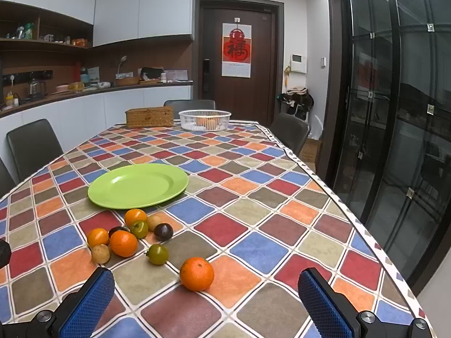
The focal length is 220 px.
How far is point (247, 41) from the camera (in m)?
2.05
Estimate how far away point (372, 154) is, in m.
1.31
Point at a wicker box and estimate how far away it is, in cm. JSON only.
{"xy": [141, 116], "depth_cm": 108.8}
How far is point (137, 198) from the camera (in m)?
0.43
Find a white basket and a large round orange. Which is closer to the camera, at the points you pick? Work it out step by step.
White basket: at (194, 119), depth: about 99.0 cm
Large round orange: at (196, 273), depth: about 24.1 cm
Comparison: 24.1 < 99.0
Answer: large round orange
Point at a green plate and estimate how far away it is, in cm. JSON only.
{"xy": [143, 185], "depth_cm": 48.5}
